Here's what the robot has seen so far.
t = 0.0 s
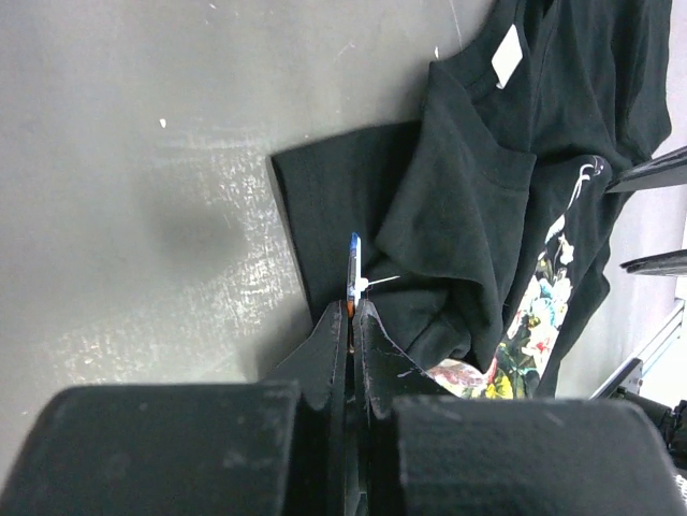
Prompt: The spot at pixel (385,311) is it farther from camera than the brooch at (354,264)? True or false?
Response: true

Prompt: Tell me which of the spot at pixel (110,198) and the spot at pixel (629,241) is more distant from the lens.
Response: spot at pixel (629,241)

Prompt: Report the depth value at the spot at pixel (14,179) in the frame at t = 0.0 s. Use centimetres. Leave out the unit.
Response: 13.9

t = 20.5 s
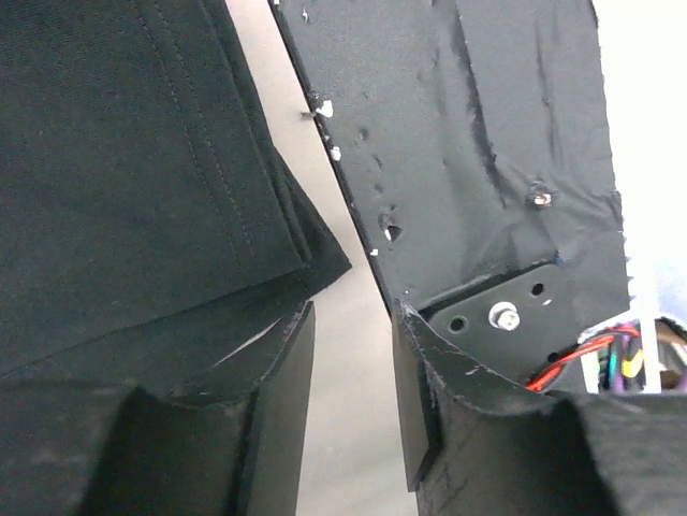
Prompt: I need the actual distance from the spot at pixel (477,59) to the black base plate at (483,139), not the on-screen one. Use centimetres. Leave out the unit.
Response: 3.0

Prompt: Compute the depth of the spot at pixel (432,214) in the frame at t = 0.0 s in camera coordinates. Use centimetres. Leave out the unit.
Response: 22.3

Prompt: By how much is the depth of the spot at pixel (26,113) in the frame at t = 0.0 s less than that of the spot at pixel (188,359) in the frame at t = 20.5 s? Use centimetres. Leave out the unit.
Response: 2.9

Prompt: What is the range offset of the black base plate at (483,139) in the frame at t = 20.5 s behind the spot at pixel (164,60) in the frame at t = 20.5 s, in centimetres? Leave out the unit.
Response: 3.1

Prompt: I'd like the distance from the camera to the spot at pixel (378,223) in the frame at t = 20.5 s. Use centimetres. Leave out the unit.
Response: 17.4

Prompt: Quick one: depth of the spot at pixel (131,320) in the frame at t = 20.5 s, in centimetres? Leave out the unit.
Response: 15.8

